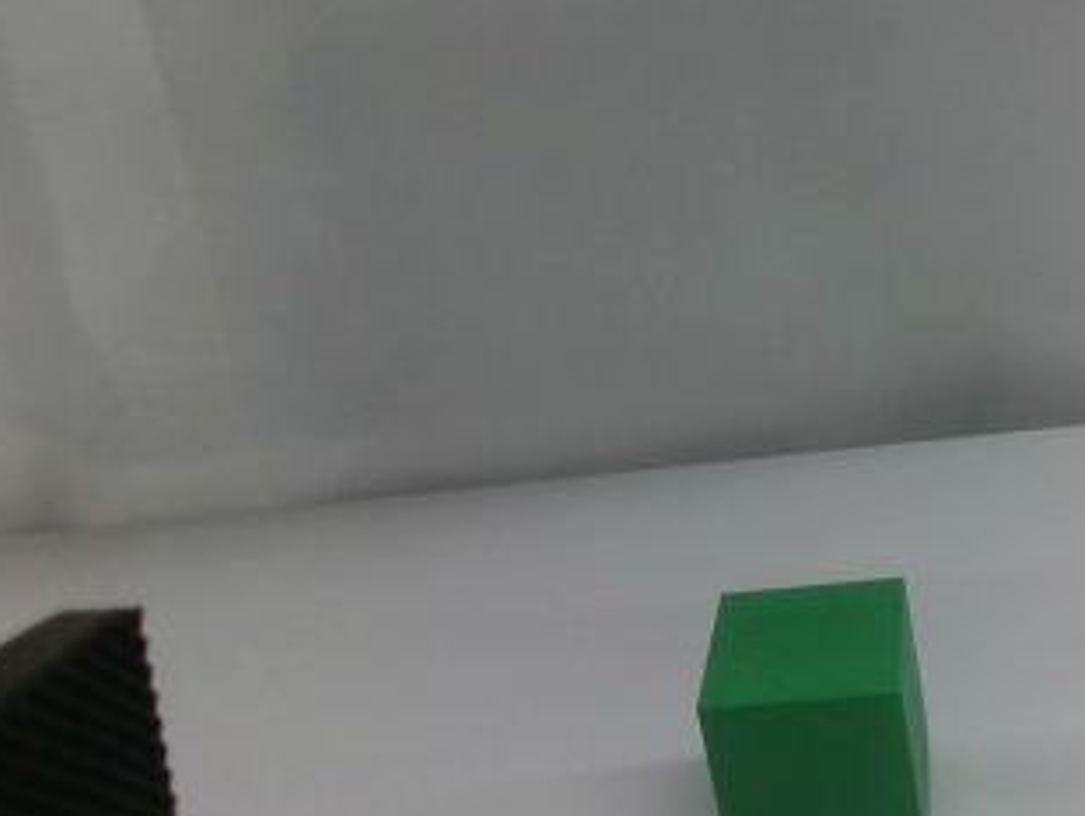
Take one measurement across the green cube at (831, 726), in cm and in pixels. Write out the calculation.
Real size ~ 5.3 cm
Endpoints: (703, 738), (923, 718)
Size in pixels = sqrt((923 - 703)**2 + (738 - 718)**2) = 221 px
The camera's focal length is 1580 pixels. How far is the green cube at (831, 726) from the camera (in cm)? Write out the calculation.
Depth = focal length * real size / size in pixels = 1580 * 5.3 / 221 = 37.9 cm
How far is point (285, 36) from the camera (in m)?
0.56
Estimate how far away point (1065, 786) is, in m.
0.41
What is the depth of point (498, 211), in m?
0.59
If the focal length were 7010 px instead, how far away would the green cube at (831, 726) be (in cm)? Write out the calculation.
Depth = focal length * real size / size in pixels = 7010 * 5.3 / 221 = 168.1 cm
